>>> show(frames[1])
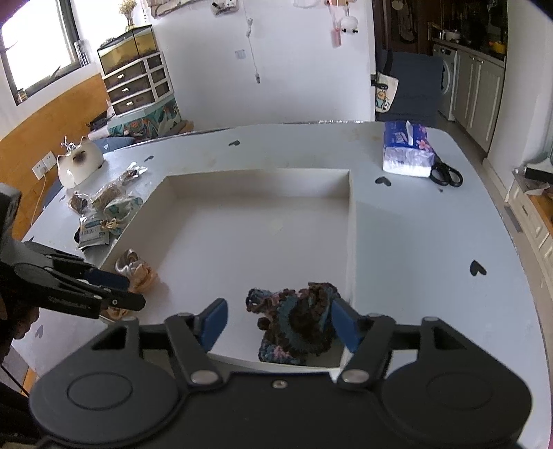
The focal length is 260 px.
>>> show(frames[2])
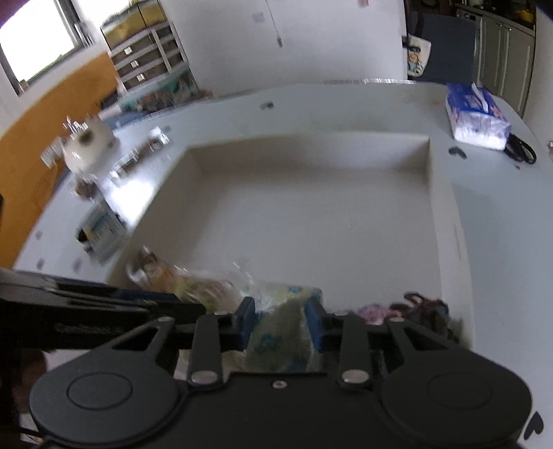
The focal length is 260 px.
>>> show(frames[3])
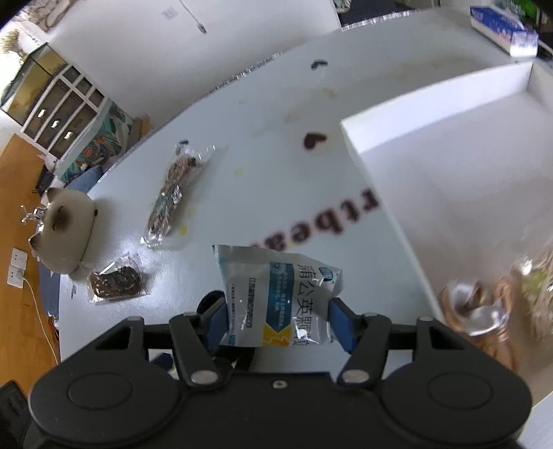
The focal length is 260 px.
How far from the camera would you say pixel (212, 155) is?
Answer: The z-distance from the camera to pixel (212, 155) is 338 mm.
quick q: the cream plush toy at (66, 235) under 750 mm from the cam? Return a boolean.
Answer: true
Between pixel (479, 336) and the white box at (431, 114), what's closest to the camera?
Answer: The nearer to the camera, of pixel (479, 336) and the white box at (431, 114), is pixel (479, 336).
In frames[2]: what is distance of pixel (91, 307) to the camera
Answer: From where the picture was taken, pixel (91, 307) is about 88 mm away.
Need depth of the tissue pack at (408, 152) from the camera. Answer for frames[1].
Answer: The camera sees the tissue pack at (408, 152) at a depth of 374 mm.
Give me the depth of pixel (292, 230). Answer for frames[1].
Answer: The range from the camera to pixel (292, 230) is 353 mm.
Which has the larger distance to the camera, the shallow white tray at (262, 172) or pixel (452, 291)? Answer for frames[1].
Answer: Of the shallow white tray at (262, 172) and pixel (452, 291), the one sitting further away is the shallow white tray at (262, 172).
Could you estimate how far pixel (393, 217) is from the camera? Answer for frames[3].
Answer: The estimated depth of pixel (393, 217) from the camera is 212 mm.
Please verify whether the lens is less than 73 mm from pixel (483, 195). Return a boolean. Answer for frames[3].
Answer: false
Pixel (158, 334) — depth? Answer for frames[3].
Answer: Pixel (158, 334) lies at roughly 84 mm from the camera.
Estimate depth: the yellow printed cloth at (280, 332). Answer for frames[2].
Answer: The z-distance from the camera to the yellow printed cloth at (280, 332) is 130 mm.
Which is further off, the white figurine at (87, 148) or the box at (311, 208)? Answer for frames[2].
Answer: Between the white figurine at (87, 148) and the box at (311, 208), the greater distance from the camera belongs to the white figurine.
